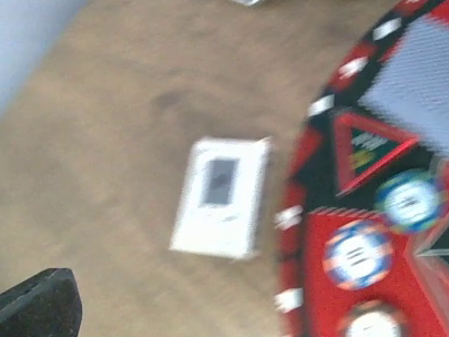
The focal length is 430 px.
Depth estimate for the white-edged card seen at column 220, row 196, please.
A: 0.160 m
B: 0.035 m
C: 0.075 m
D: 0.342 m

D

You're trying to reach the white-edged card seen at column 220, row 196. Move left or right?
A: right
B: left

B

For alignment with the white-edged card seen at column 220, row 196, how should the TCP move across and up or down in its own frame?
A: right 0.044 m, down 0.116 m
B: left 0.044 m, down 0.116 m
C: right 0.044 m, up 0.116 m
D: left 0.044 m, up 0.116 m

B

